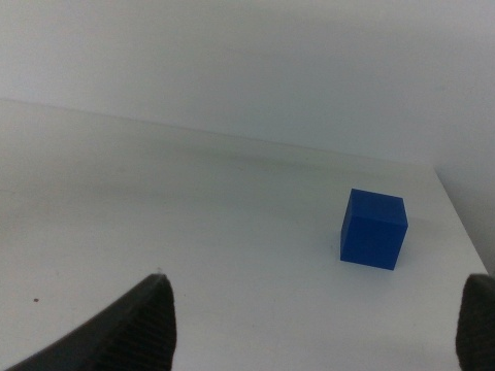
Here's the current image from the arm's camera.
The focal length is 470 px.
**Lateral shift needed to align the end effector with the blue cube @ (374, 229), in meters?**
0.062 to the right

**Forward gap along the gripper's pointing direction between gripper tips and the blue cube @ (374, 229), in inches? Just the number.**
10.3

